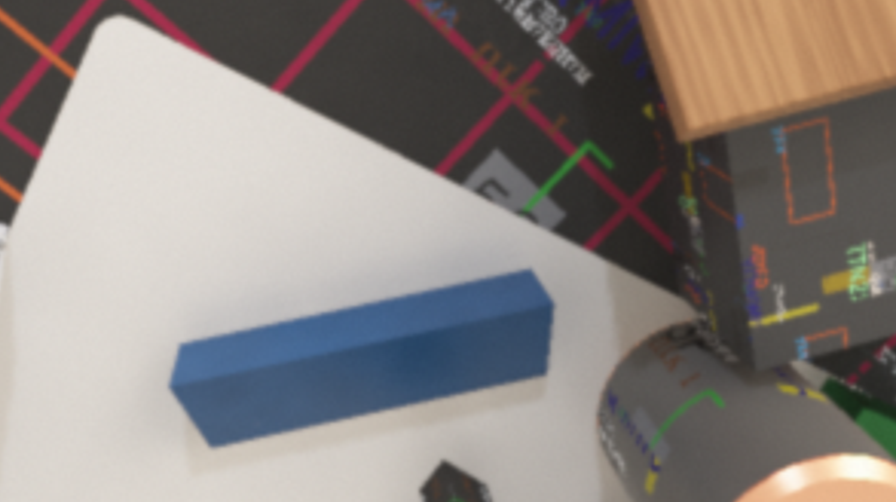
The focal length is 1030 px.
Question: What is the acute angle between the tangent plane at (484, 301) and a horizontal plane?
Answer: 89 deg

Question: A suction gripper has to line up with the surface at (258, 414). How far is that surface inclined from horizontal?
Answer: 40 deg

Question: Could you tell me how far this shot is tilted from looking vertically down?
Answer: 20 deg

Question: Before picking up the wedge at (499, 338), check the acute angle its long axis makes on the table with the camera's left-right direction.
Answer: 10 deg

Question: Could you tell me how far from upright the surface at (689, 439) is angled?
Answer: 0 deg

